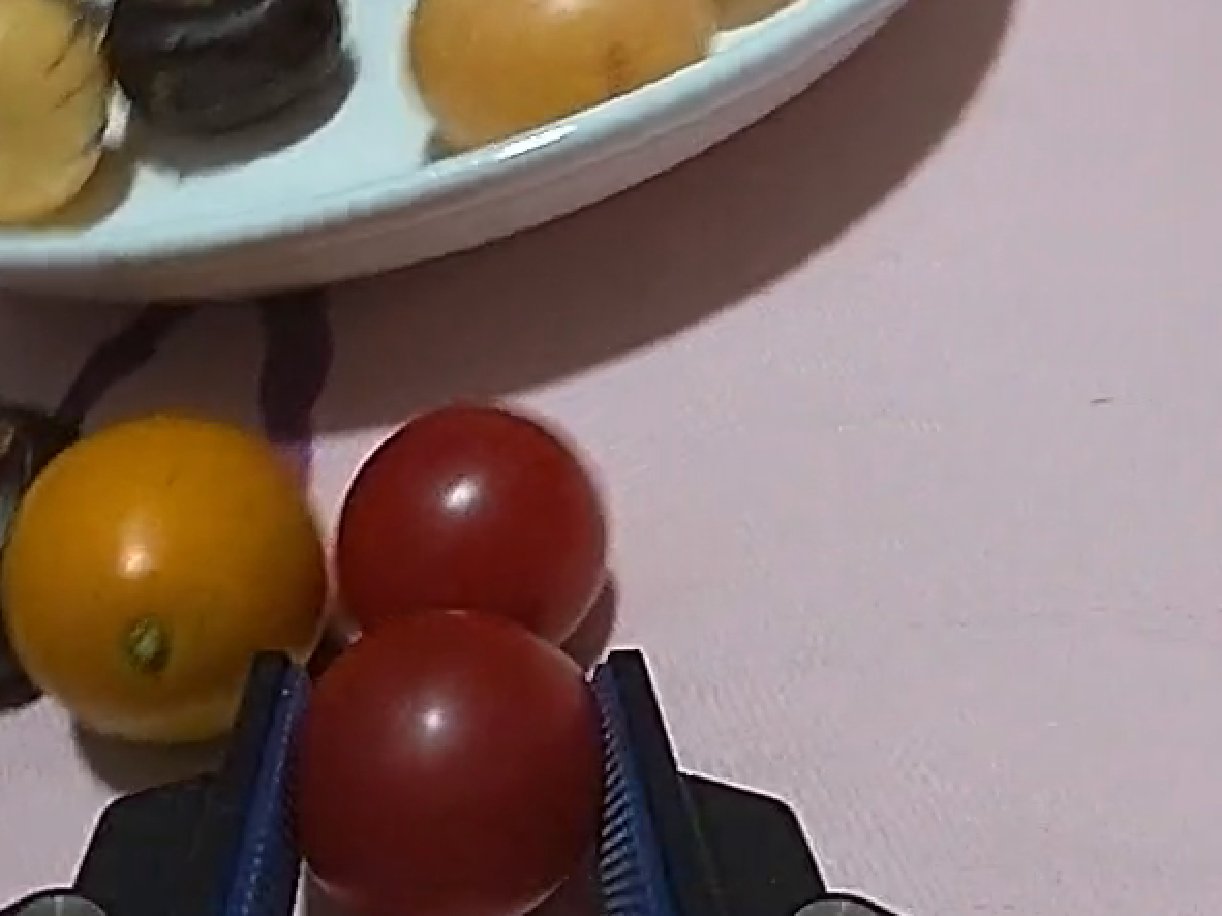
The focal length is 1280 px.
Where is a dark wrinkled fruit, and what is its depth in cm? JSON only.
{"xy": [220, 38], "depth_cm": 19.4}
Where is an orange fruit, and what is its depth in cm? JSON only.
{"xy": [162, 551], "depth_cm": 12.6}
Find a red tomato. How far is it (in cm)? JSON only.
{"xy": [449, 755], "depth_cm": 10.3}
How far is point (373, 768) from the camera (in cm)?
10.4
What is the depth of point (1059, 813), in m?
0.114
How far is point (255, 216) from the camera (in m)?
0.150
